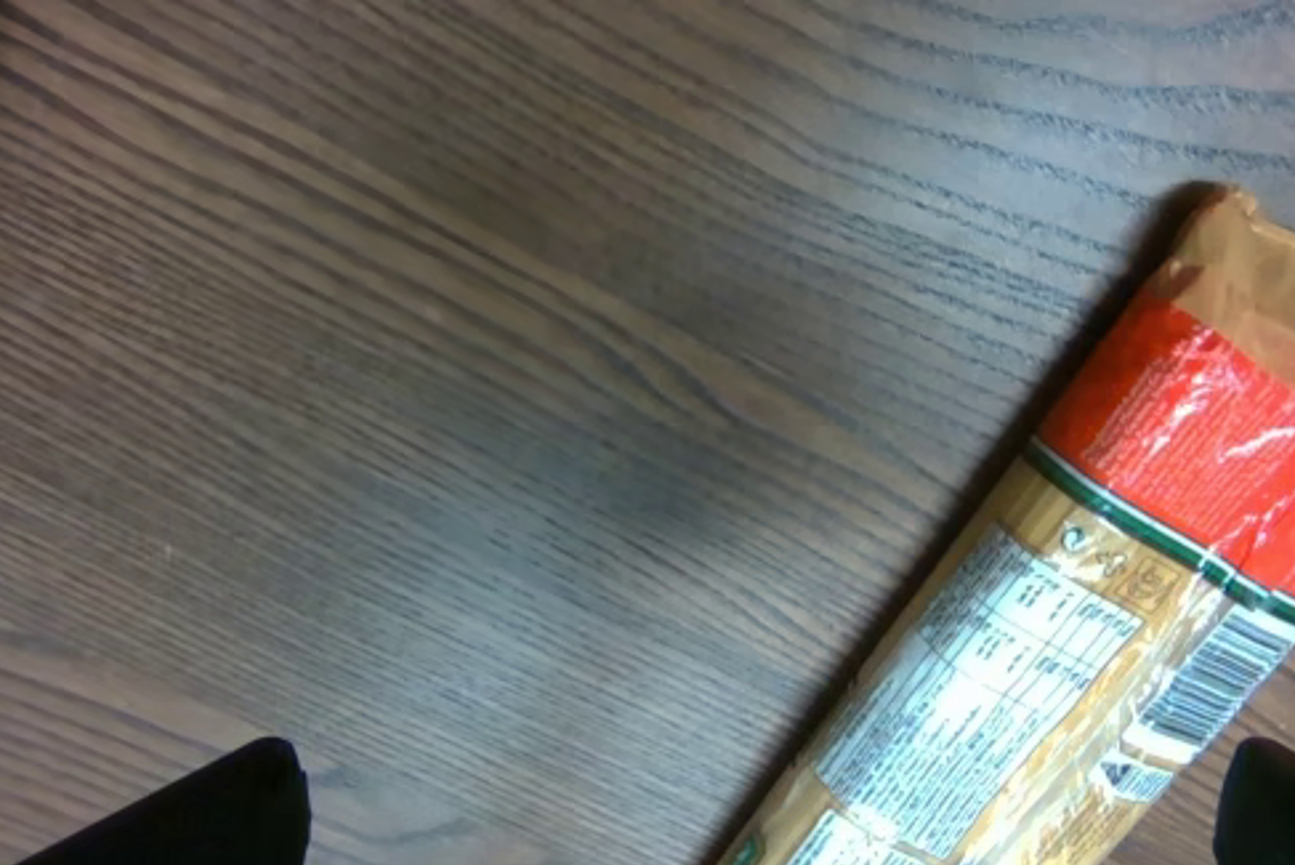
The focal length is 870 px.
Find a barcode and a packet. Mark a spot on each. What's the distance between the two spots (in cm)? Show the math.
Barcode: pixel (1237, 656), depth: about 20.2 cm
Packet: pixel (1285, 421), depth: about 17.8 cm
Gap in the image plane: about 5.4 cm
Depth gap = 20.2 - 17.8 = 2.4 cm
Total distance = sqrt(gap in the image plane^2 + depth gap^2) = sqrt(5.4^2 + 2.4^2) = 5.9 cm
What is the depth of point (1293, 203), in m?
0.20
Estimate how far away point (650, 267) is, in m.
0.20
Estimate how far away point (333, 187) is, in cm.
19.8
